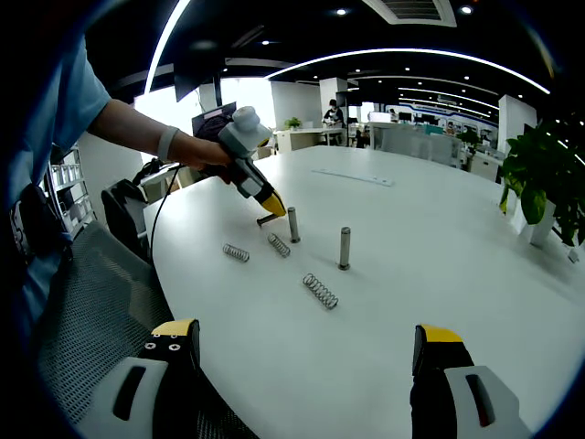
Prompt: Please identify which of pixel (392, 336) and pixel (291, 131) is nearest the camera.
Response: pixel (392, 336)

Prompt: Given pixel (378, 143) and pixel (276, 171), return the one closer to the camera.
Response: pixel (276, 171)

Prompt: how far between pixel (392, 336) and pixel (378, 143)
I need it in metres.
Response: 1.90m

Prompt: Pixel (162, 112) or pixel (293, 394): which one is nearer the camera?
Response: pixel (293, 394)

